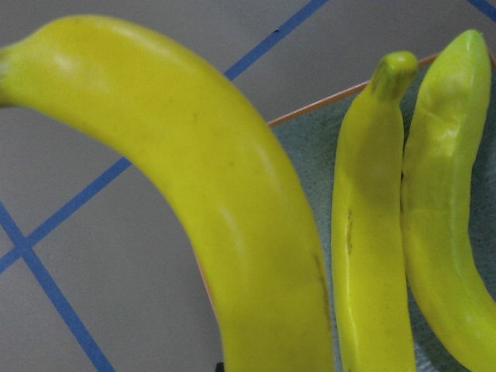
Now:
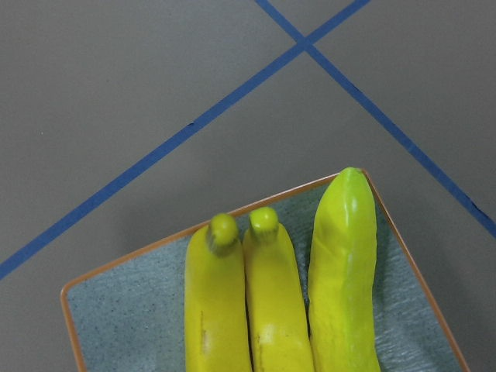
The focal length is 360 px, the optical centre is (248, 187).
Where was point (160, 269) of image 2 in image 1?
hidden
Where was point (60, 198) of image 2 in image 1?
hidden
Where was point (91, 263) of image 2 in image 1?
hidden
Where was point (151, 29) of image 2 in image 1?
out of view
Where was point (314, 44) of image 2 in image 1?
out of view
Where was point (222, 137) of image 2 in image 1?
[309, 40]
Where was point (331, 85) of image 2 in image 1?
out of view
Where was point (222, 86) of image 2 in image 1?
out of view
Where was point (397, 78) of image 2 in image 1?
out of view
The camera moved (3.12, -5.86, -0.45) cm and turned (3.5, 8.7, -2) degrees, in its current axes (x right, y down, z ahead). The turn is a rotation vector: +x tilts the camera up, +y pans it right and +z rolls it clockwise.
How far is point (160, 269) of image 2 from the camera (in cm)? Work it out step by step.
Same point in image 1: hidden, so can't triangulate
Depth by eye ≈ 22.7 cm
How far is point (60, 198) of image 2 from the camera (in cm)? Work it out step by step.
Same point in image 1: hidden, so can't triangulate
Depth by eye ≈ 29.1 cm
